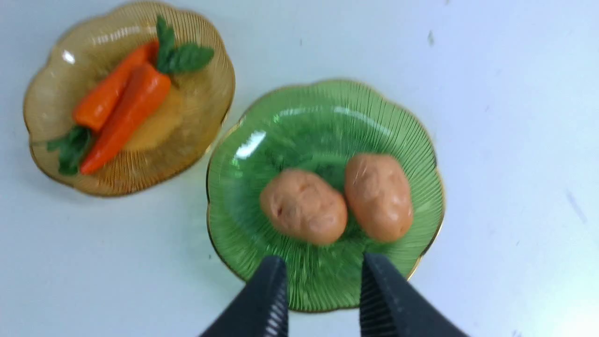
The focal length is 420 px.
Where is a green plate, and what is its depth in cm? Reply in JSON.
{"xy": [310, 124], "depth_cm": 46.5}
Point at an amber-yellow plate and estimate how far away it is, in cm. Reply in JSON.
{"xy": [167, 145], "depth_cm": 48.5}
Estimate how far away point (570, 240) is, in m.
0.428
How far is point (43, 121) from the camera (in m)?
0.481
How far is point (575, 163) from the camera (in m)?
0.447
